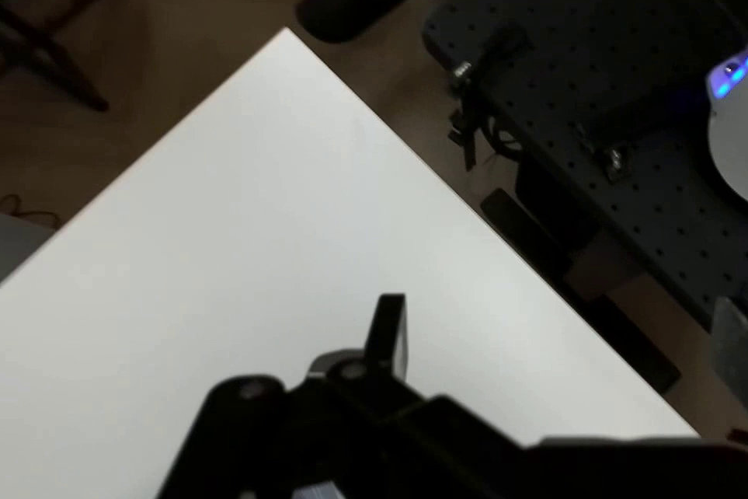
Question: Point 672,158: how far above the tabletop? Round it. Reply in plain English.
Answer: Its height is 8 centimeters.

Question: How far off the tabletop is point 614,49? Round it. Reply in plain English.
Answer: It's 7 centimeters up.

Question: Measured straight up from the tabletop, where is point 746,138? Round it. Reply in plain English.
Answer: It's 15 centimeters up.

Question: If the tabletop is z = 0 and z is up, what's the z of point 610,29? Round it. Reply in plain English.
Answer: It's 7 centimeters up.

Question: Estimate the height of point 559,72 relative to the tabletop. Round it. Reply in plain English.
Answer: Its height is 7 centimeters.

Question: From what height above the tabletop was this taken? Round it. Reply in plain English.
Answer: The camera is at 65 centimeters.

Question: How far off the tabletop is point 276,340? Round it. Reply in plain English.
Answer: Its height is 0 centimeters.

